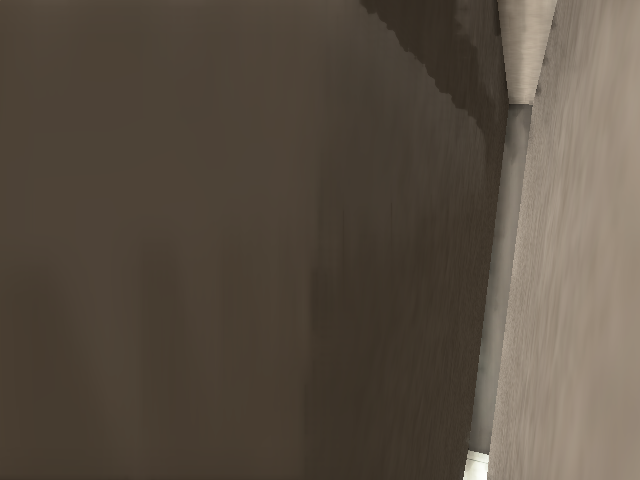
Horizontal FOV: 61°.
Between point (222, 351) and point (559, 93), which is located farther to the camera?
point (559, 93)

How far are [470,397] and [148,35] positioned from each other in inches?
120.74

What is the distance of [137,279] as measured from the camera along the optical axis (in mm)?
152

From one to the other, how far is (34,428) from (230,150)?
10.7 centimetres

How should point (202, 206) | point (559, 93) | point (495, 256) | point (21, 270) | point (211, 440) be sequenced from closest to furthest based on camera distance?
1. point (21, 270)
2. point (202, 206)
3. point (211, 440)
4. point (559, 93)
5. point (495, 256)

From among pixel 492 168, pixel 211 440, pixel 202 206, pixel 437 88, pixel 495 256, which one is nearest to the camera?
pixel 202 206

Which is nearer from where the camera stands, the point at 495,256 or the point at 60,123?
the point at 60,123

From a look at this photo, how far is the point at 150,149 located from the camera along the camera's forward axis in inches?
5.94

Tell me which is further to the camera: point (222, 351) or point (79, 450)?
point (222, 351)

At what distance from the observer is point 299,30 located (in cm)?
23.7

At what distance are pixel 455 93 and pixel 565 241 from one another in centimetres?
39.9

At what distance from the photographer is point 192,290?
18.0 cm

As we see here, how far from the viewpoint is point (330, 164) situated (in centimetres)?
29.7

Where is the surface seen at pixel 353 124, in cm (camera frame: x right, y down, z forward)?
(2.0, -7.0, 32.9)

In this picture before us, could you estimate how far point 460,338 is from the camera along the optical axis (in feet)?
5.054

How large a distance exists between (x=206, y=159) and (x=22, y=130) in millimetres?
71

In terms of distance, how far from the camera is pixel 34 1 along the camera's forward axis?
0.363 ft

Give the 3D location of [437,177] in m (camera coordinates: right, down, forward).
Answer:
(0.153, -0.081, 0.706)

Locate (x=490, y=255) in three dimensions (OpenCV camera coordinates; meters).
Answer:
(1.071, 0.097, 3.410)

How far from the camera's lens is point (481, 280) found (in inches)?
98.48

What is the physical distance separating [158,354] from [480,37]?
1.045 meters

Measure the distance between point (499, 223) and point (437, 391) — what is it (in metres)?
2.672

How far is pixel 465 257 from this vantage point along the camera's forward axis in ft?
4.448
